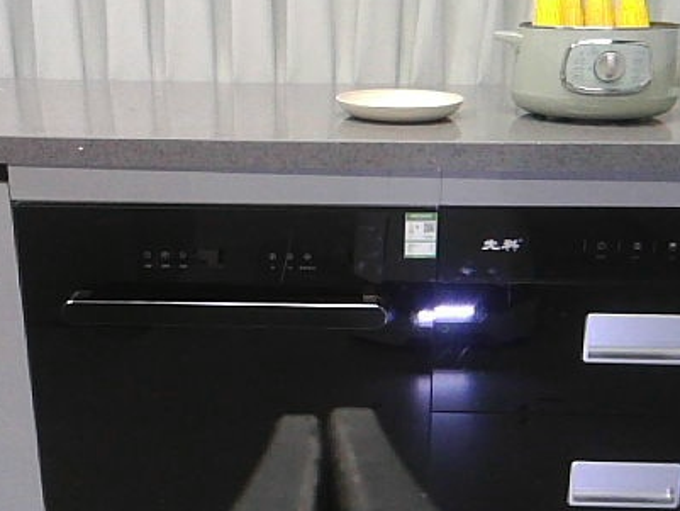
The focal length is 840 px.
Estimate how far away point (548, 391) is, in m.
1.210
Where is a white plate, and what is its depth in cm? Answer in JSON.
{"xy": [365, 107], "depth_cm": 121.4}
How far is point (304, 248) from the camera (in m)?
1.154
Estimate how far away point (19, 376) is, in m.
1.227
